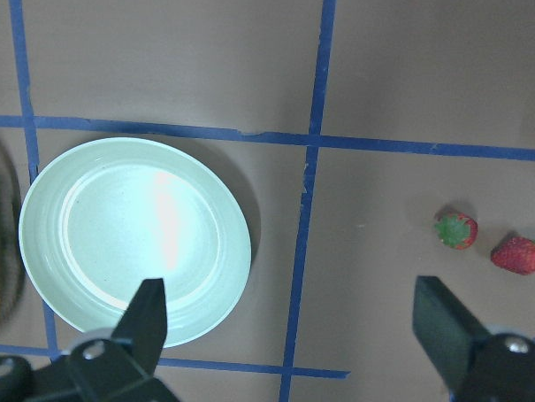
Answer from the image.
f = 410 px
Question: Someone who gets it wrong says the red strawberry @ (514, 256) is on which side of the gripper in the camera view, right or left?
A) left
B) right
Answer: A) left

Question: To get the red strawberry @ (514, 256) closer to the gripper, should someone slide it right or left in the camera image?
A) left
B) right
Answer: A) left

